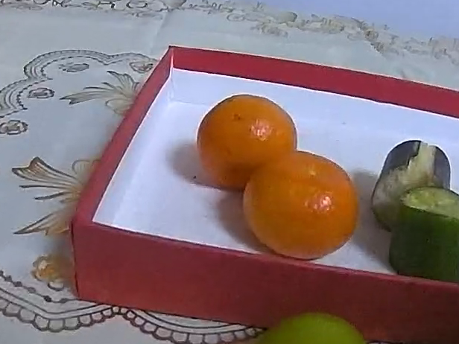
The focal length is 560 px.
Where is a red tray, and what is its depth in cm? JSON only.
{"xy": [156, 238], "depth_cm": 16.8}
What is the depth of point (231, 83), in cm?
32.7
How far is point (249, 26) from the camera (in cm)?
51.1
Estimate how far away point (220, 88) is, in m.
0.327
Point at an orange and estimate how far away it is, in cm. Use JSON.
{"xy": [297, 202], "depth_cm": 20.6}
